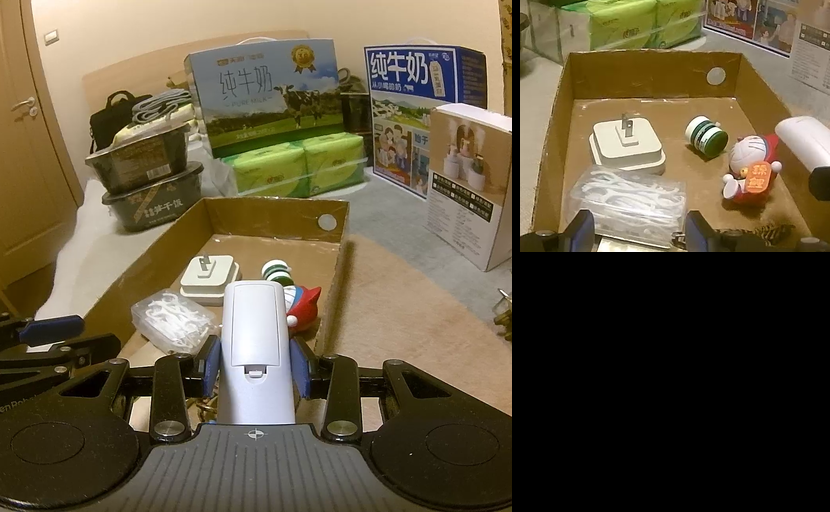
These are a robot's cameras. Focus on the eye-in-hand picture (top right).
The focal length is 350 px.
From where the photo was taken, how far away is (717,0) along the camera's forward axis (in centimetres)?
64.5

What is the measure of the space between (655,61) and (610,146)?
5.73 inches

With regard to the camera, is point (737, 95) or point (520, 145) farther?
point (737, 95)

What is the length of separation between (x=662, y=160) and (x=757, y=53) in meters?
0.361

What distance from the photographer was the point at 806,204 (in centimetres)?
28.1

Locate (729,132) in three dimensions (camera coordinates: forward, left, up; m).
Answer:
(0.387, -0.060, -0.007)

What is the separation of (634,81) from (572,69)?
2.95 inches

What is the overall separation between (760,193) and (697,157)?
3.65 inches

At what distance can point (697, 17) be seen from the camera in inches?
23.80

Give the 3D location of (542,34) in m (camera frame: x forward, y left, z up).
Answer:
(0.503, 0.203, 0.142)

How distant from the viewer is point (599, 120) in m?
0.383

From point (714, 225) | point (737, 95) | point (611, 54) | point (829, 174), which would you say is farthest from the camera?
point (737, 95)

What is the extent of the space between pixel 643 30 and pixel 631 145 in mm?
257

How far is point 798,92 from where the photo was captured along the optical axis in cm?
49.1

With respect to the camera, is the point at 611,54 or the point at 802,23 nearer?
the point at 611,54

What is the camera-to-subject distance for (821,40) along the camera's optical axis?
47.0 cm

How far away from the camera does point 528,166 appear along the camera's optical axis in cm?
31.9

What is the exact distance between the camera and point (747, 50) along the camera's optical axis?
0.608 meters

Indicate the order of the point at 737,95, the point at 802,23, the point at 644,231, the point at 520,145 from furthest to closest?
the point at 802,23 > the point at 737,95 > the point at 520,145 > the point at 644,231

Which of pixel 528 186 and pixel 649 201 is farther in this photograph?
pixel 528 186

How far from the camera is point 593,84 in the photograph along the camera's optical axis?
0.409 m

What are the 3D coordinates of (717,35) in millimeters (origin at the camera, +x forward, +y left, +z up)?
(660, -84, 174)

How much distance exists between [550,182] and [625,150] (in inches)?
3.16
